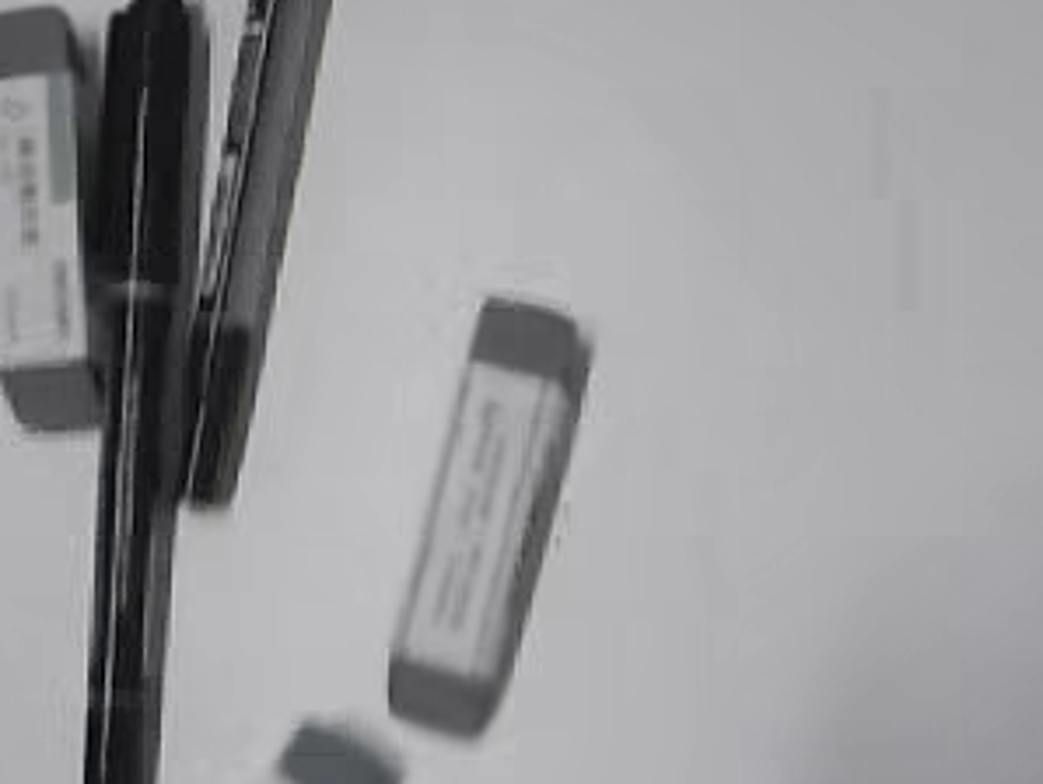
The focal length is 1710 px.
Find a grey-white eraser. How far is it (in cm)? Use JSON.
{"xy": [36, 75], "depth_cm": 26.1}
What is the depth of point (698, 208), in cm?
25.4
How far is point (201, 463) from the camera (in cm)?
26.1
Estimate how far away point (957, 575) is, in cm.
24.5
